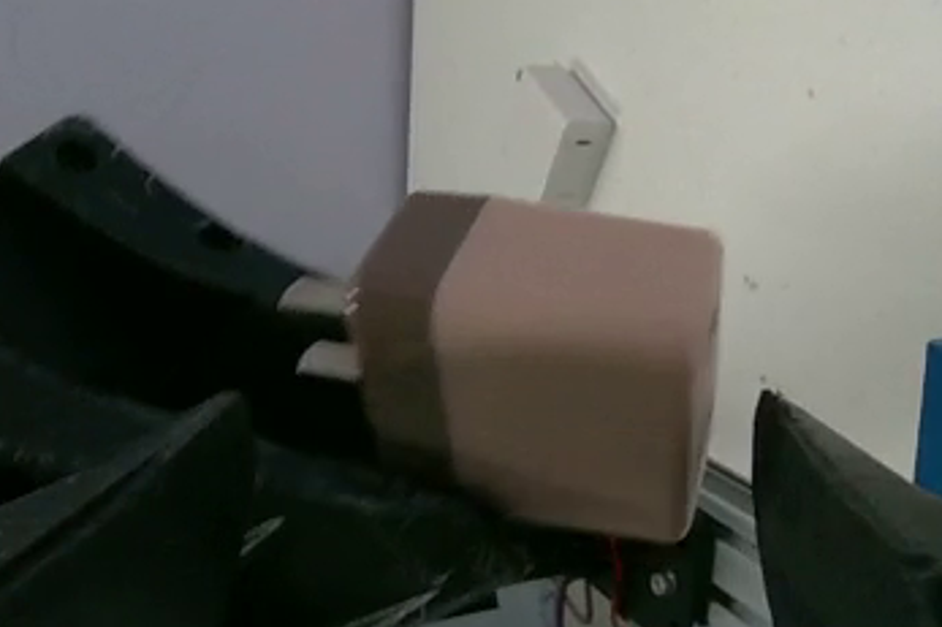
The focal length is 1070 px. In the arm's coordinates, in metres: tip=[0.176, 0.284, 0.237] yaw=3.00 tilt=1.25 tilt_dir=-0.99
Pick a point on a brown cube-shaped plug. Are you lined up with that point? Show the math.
Brown cube-shaped plug: at (533, 337)
Going straight down, the gripper lands at: (496, 425)
Error right in the picture ~ 0.020 m
Error up in the picture ~ 0.015 m
Picture right, in the arm's axes = (cos(yaw), sin(yaw)) = (cos(3.00), sin(3.00)) = (-0.990, 0.141)
Picture up, in the arm's axes = (-sin(yaw), cos(yaw)) = (-0.141, -0.990)
Move = error right * picture right + error up * picture up = 0.020 * (-0.990, 0.141) + 0.015 * (-0.141, -0.990) = (-0.022, -0.012) m
Target = tip + move = (0.176, 0.284) + (-0.022, -0.012) = (0.154, 0.272) m
Distance to move = sqrt((-0.022)**2 + (-0.012)**2) = 0.025 m
Lined up (within 0.02 m)? 0.025 >= 0.02, so no
